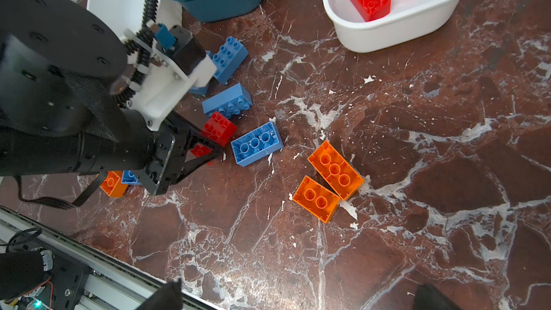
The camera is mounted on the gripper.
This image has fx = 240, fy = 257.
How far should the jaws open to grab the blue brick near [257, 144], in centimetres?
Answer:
3.8
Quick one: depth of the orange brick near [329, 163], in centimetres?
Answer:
28.1
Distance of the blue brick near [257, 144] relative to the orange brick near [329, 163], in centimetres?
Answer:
10.4
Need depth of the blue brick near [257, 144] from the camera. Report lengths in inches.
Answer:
12.7
